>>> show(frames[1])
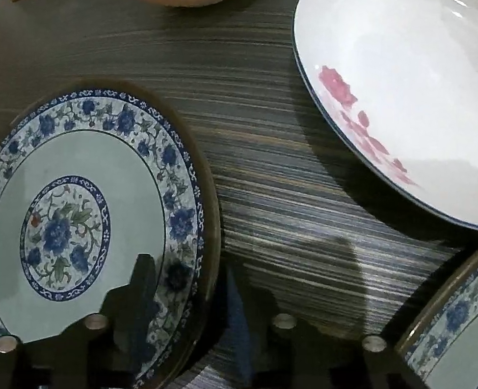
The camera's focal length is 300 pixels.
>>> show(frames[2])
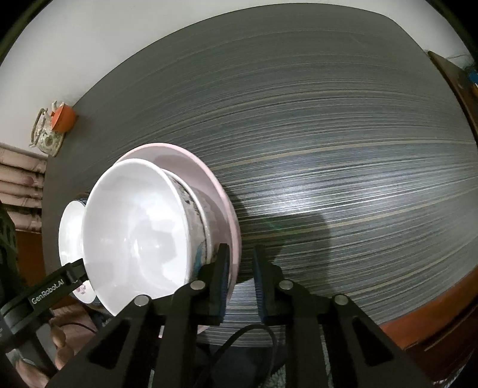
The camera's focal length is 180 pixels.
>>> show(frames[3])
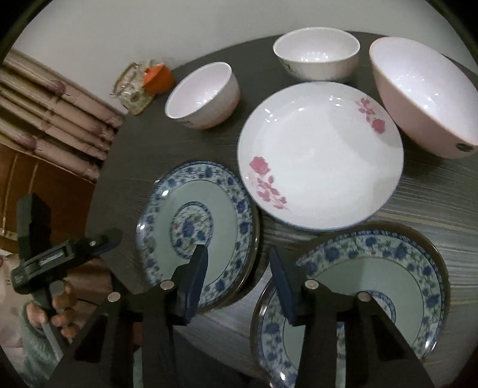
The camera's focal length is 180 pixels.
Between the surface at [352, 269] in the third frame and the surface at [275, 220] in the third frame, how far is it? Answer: 3.6 in
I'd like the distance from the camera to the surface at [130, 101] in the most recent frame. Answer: 15.9 in
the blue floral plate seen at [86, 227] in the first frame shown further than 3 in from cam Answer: yes
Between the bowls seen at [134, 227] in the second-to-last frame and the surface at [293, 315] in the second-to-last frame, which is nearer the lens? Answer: the surface at [293, 315] in the second-to-last frame
